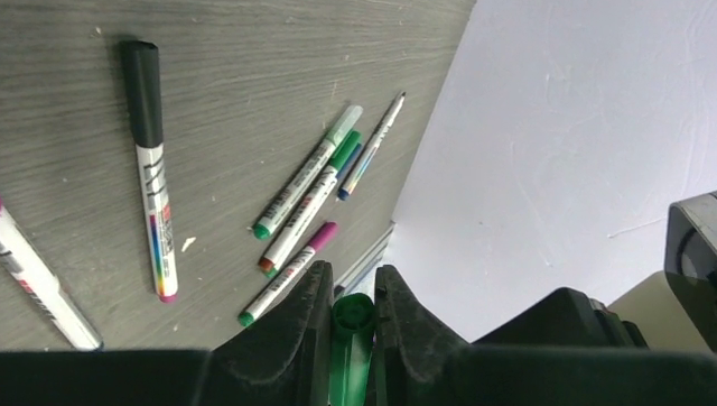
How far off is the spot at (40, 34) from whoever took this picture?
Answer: Around 138 millimeters
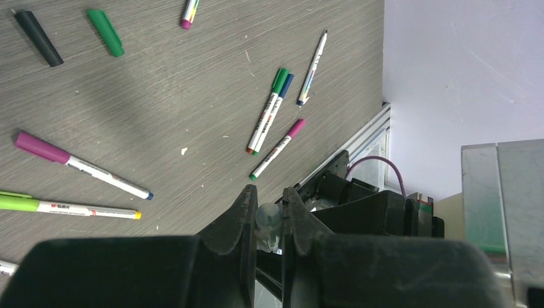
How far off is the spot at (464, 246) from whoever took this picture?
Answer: Around 33 millimeters
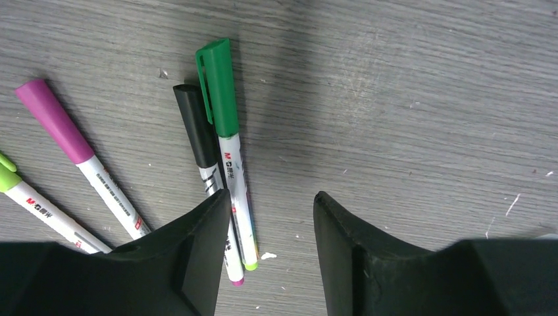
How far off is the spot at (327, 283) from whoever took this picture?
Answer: Around 107 millimeters
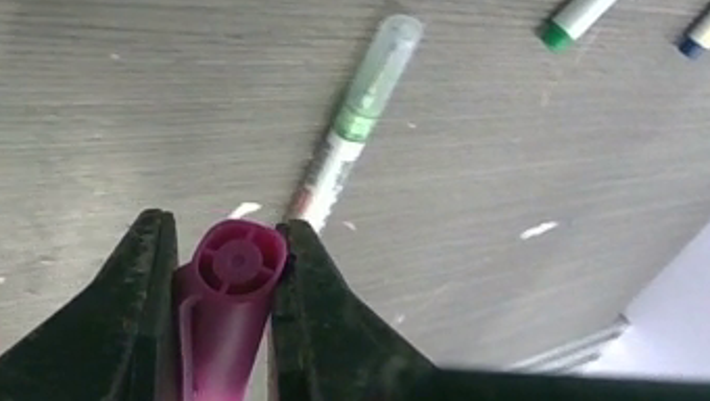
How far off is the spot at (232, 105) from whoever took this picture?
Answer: Around 249 millimeters
